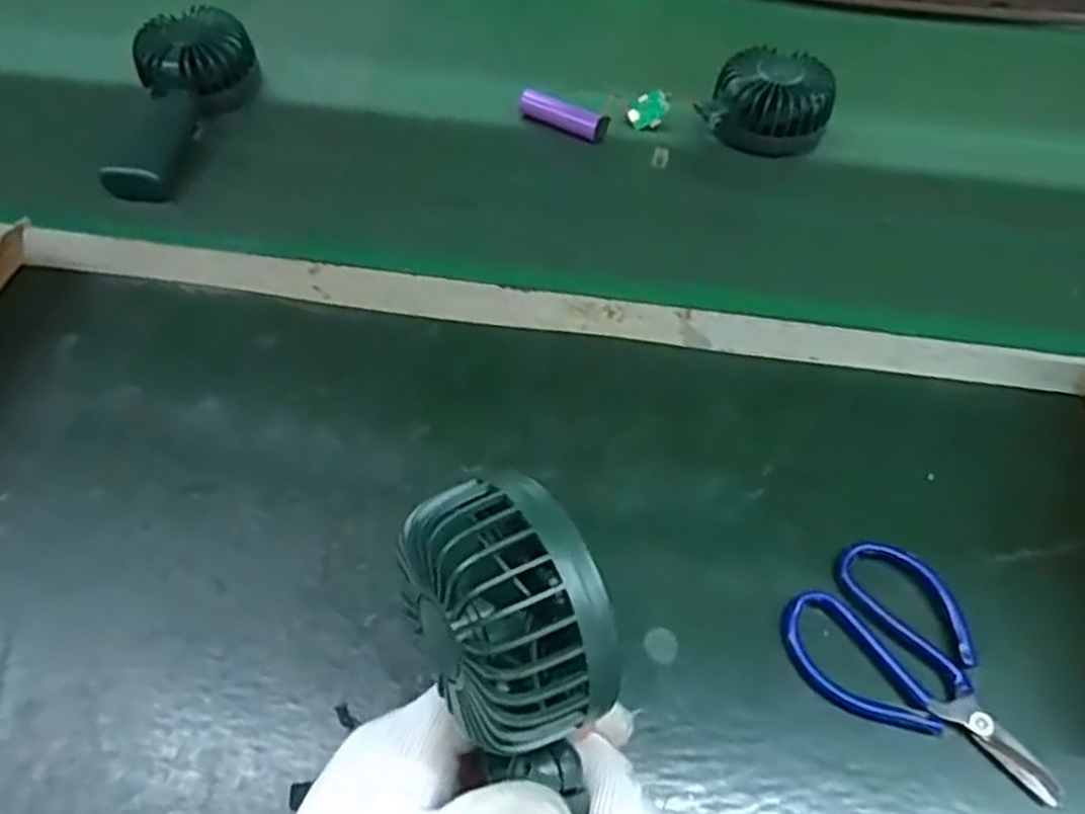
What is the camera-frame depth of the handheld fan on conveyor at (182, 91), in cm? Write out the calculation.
Edges: (211, 6), (160, 202)
True span parallel to the image plane ≈ 15.0 cm
Span in the image = √((211 - 160)² + (202 - 6)²) = 203 px
Focal length ≈ 790 px
Depth = focal length × true span / span in the image = 790 × 15.0 / 203 = 58.4 cm
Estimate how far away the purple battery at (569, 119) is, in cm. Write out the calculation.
Edges: (519, 100), (606, 131)
True span parallel to the image plane ≈ 7.1 cm
Span in the image = √((606 - 519)² + (131 - 100)²) = 92 px
Depth = focal length × true span / span in the image = 790 × 7.1 / 92 = 61.0 cm
